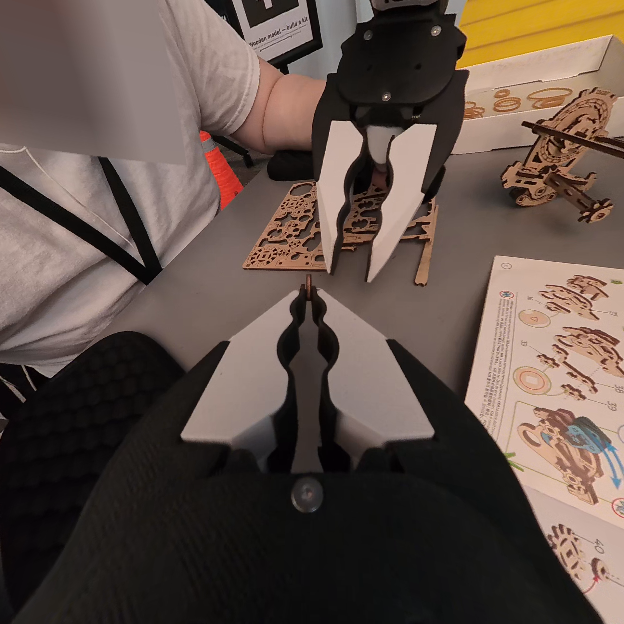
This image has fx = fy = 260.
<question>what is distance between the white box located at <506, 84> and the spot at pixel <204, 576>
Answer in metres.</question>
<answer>0.570 metres</answer>
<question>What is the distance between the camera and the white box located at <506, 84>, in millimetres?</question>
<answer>370 millimetres</answer>
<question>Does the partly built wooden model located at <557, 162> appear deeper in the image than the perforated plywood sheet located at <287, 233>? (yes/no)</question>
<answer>no</answer>
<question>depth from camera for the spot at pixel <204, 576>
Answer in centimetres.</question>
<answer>4.1 centimetres</answer>
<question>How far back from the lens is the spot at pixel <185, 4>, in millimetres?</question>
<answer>283 millimetres</answer>
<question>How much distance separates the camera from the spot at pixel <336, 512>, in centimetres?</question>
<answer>4.8 centimetres</answer>
